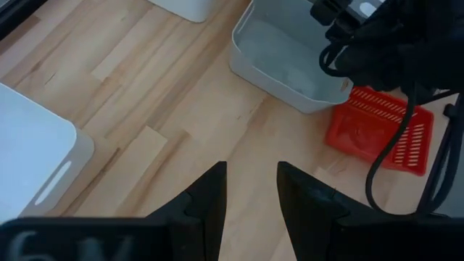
1. If the goal is to get the red basket seen at (x=367, y=117) nearer the photo's vertical midline, should I tap its left or right side?
Right.
2. To tow the red basket seen at (x=367, y=117) toward the nearer side edge of the picture, do you pull it left?
No.
